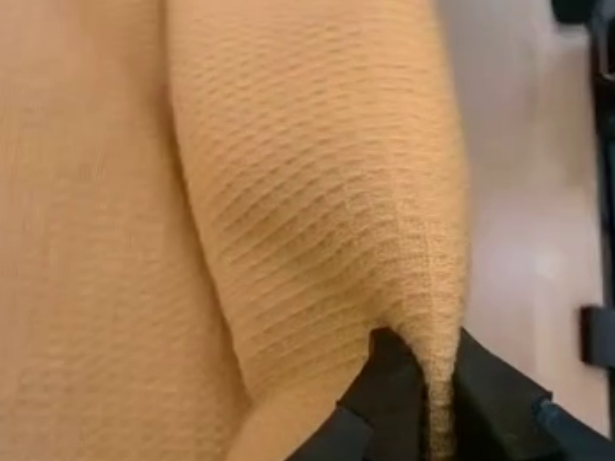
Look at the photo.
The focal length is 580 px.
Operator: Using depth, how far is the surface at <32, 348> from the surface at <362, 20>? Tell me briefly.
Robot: Around 10.9 cm, point to point.
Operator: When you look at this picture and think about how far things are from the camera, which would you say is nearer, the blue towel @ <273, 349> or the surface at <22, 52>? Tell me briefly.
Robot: There isn't a blue towel in this view.
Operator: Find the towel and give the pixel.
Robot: <309, 167>
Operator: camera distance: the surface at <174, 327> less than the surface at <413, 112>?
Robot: No.
